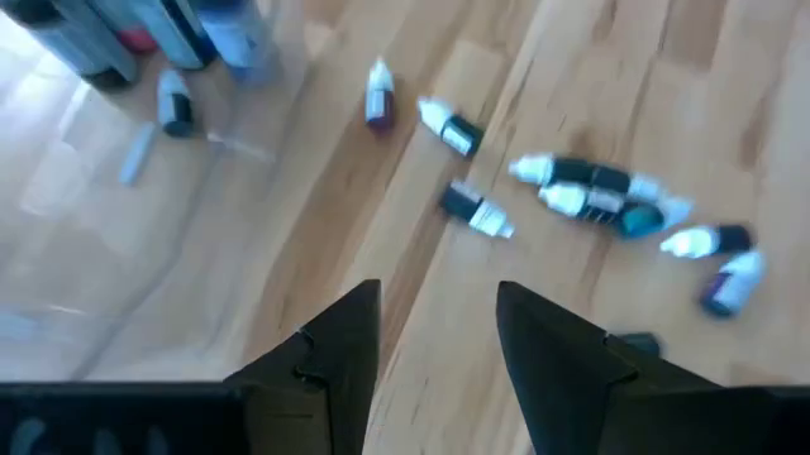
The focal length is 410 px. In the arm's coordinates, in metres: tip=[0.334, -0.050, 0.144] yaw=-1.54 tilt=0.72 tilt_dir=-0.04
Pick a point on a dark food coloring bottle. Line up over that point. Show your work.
Dark food coloring bottle: pixel (462, 202)
Where the gripper would land: (411, 350)
Offset right in the image: about 0.031 m
Offset up in the image: about 0.086 m
Image right, in the arm's axes = (cos(yaw), sin(yaw)) = (cos(-1.54), sin(-1.54)) = (0.031, -1.000)
Image up, in the arm's axes = (-sin(yaw), cos(yaw)) = (1.000, 0.031)
Move = offset right * image right + offset up * image up = 0.031 * (0.031, -1.000) + 0.086 * (1.000, 0.031) = (0.087, -0.028) m
Goal = tip + move = (0.334, -0.050) + (0.087, -0.028) = (0.421, -0.078) m
Length of the move = sqrt(0.087^2 + (-0.028)^2) = 0.091 m
Lined up already (within 0.02 m)? 0.091 >= 0.02, so no
